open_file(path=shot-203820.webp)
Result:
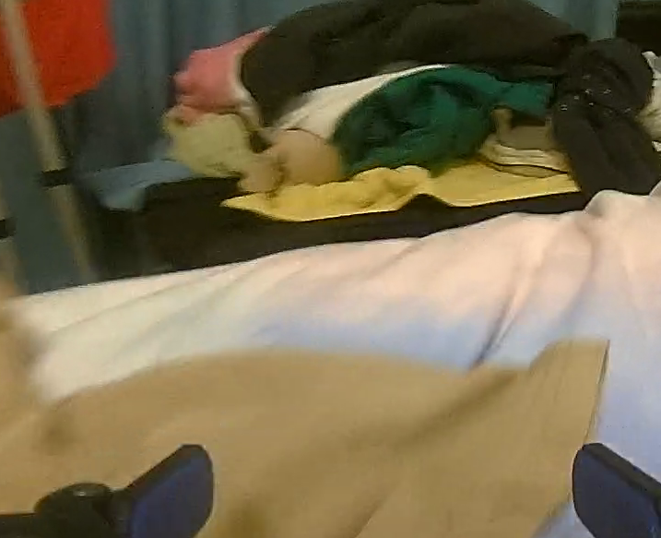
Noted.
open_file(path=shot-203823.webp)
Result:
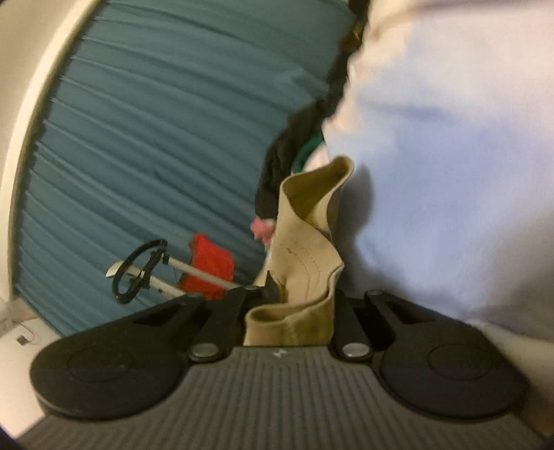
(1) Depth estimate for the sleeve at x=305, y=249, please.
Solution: 10.8 centimetres
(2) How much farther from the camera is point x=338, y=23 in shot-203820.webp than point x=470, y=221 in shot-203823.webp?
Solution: 82.2 centimetres
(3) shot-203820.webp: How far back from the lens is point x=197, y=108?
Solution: 109.0 centimetres
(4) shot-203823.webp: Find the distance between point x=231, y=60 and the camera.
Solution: 115.2 centimetres
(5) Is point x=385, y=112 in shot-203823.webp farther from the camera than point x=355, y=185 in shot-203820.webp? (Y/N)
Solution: N
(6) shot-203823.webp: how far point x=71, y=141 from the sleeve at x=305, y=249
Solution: 174.6 centimetres
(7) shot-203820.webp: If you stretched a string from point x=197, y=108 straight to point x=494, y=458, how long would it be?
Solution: 99.1 centimetres
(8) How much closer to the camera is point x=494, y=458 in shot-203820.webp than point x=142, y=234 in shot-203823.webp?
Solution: 107.5 centimetres
